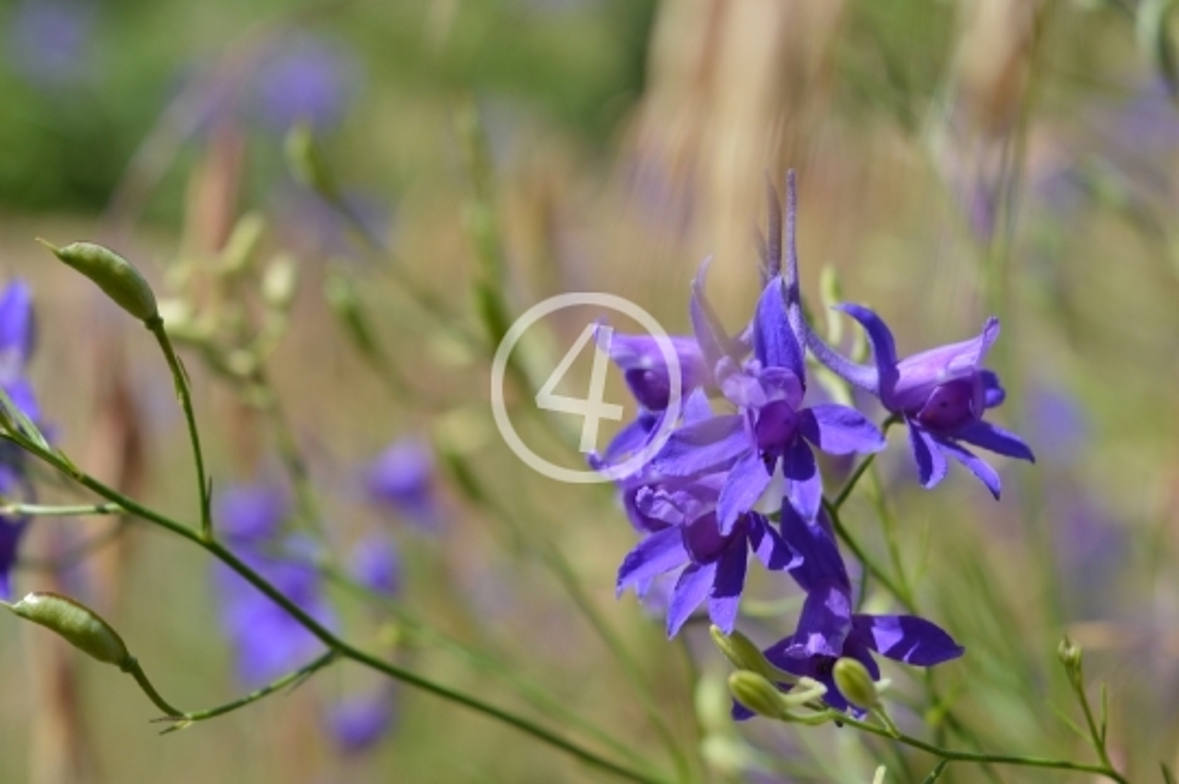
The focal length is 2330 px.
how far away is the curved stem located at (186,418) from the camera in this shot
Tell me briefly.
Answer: Depth: 25.0 centimeters.
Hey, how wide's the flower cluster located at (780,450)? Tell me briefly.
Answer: 3.8 centimeters or so.
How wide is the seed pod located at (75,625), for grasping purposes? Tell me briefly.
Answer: The seed pod located at (75,625): about 0.4 centimeters.
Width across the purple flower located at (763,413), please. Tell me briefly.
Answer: Probably around 2.6 centimeters.
